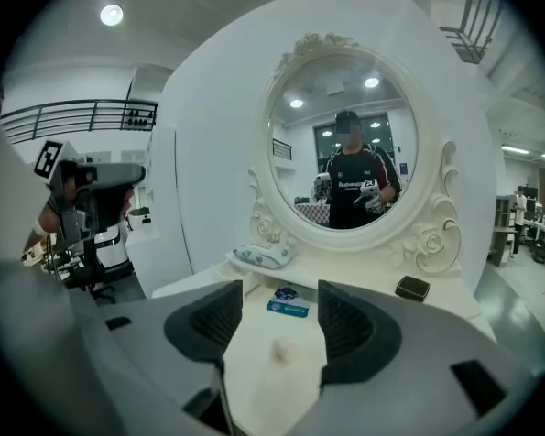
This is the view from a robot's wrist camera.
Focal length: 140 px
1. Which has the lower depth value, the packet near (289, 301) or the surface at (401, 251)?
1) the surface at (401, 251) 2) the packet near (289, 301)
1) the surface at (401, 251)
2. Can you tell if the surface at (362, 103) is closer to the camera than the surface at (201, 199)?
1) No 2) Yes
2) Yes
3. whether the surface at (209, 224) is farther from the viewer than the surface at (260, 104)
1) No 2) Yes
2) Yes
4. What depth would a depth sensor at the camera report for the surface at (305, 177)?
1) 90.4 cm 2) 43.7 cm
2) 43.7 cm
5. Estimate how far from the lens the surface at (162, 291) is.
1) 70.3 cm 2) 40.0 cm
2) 40.0 cm
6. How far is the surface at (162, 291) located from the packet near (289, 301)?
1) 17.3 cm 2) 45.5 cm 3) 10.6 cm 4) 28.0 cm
2) 45.5 cm
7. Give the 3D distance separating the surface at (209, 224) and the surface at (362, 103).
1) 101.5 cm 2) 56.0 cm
1) 101.5 cm
